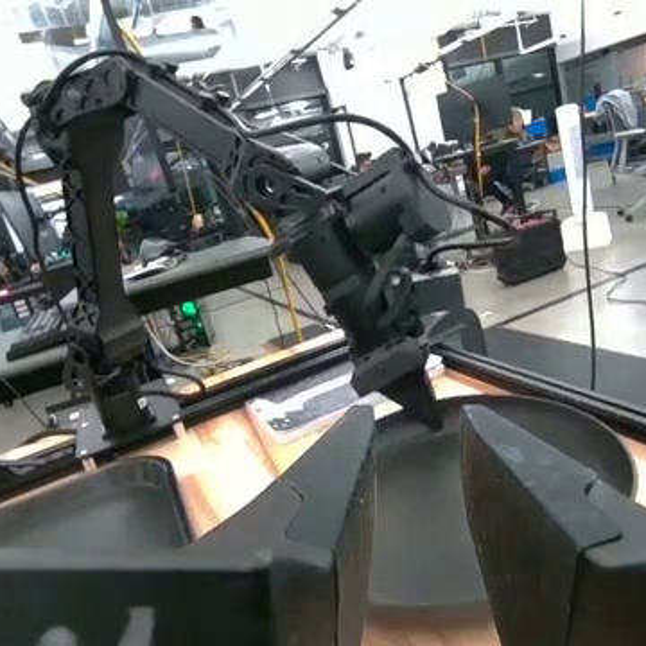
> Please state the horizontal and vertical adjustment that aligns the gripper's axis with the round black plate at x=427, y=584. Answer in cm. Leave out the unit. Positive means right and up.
[2.6, -22.6]
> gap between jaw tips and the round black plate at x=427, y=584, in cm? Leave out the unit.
29.6
